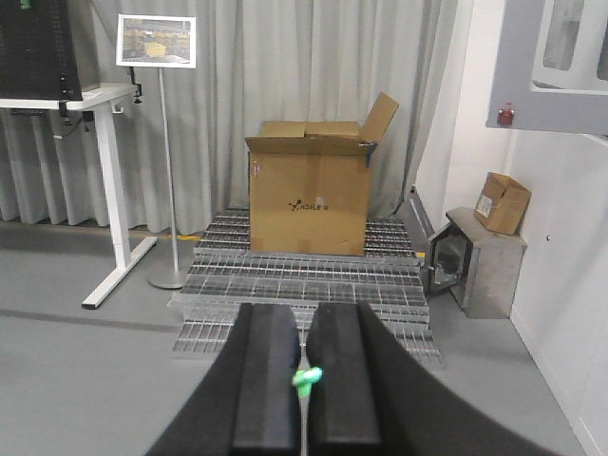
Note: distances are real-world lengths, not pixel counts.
Can you measure the point at 442,436 to the point at 458,190?

2.40 m

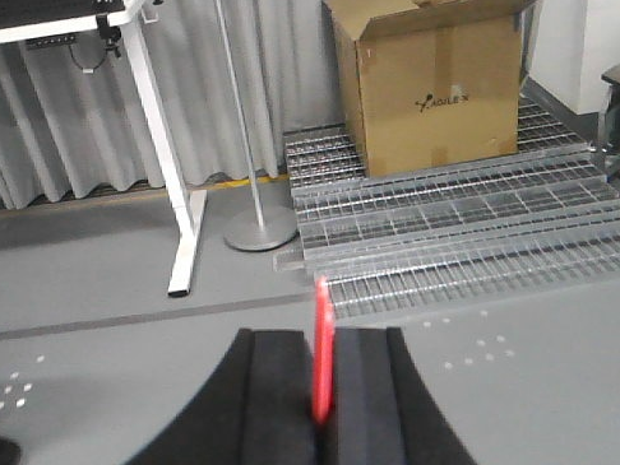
Can you measure the point at 236,404 to the point at 109,331?

1.84 m

